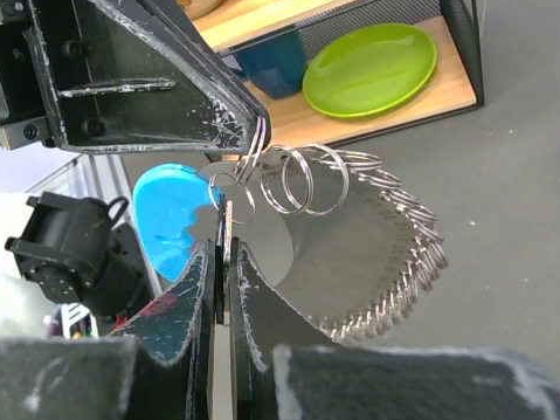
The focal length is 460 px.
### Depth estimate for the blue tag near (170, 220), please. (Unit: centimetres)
Maybe 17.8 centimetres.

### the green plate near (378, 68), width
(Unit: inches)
That'd be about 5.9 inches.

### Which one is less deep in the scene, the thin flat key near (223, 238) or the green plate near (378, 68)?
Closer: the thin flat key

